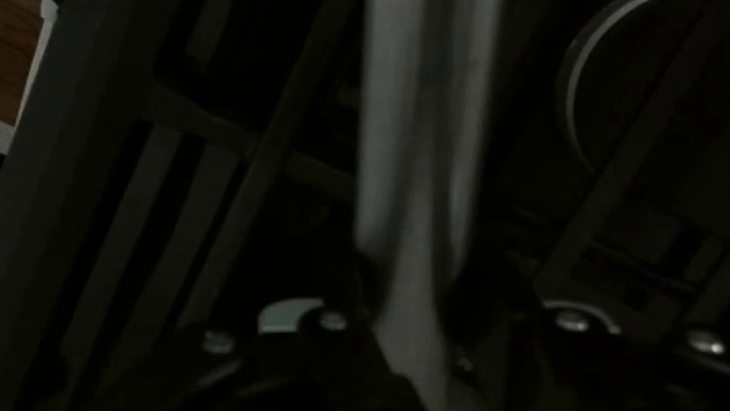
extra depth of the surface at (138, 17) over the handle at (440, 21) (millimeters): 92
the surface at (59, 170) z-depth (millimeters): 240
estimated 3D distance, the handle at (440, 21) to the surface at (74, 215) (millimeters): 157
